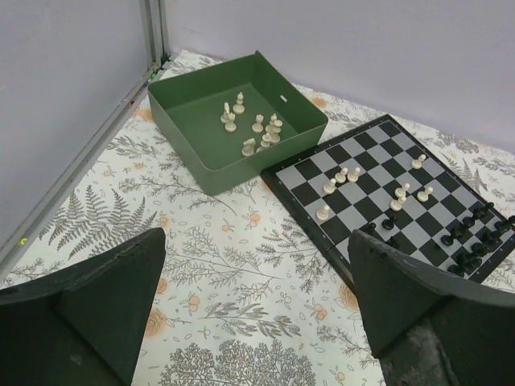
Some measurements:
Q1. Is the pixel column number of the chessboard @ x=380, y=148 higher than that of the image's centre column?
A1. yes

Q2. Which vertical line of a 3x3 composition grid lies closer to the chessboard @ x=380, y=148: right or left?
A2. right

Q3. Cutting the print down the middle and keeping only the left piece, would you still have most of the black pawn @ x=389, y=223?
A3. no

